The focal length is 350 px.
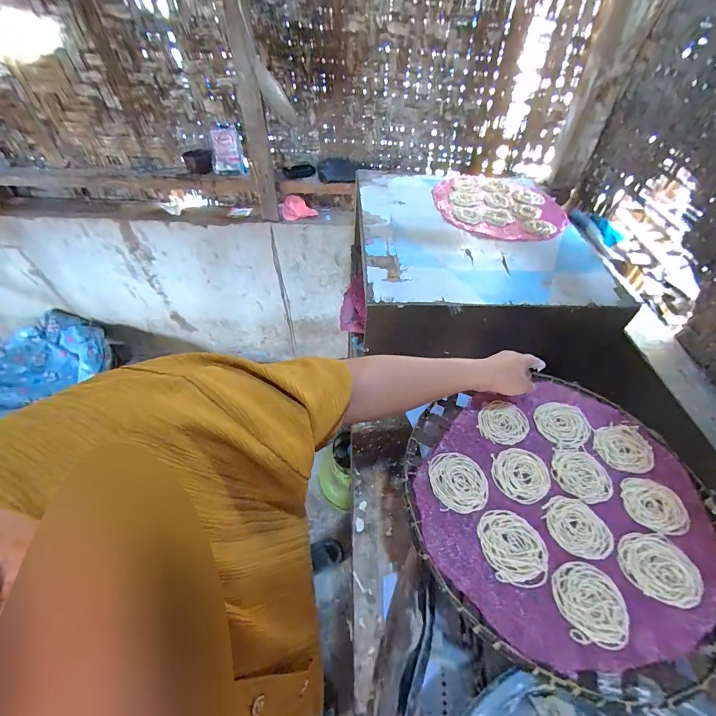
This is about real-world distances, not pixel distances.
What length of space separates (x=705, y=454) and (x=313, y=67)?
131.8 centimetres

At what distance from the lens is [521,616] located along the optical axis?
357 millimetres

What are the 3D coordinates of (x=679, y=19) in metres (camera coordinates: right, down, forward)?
(0.743, -0.782, 0.798)

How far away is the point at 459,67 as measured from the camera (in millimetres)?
1037

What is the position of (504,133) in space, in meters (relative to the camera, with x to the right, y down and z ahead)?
(0.485, -0.746, 1.147)

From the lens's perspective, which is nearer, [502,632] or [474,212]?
[502,632]

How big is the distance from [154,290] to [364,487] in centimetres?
125.7

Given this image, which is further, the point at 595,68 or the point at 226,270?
the point at 226,270

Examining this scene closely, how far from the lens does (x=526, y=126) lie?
112.2 cm

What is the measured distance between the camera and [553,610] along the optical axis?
36.5 centimetres

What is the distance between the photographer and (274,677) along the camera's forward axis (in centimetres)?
24.9

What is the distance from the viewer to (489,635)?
0.344 m

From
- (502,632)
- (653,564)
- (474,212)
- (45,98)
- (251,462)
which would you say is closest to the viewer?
(251,462)

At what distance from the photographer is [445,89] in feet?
3.541

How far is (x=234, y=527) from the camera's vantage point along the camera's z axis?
0.245 m

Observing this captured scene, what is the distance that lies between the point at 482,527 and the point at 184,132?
4.483 ft

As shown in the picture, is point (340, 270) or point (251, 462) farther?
point (340, 270)

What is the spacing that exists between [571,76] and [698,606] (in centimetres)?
130.2

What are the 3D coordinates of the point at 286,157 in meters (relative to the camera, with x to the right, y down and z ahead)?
(-0.252, -0.708, 1.218)

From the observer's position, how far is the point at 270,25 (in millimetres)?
946

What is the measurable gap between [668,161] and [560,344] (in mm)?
680

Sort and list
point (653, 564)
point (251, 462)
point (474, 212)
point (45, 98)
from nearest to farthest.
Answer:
1. point (251, 462)
2. point (653, 564)
3. point (474, 212)
4. point (45, 98)

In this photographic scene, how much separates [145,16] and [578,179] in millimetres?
1357
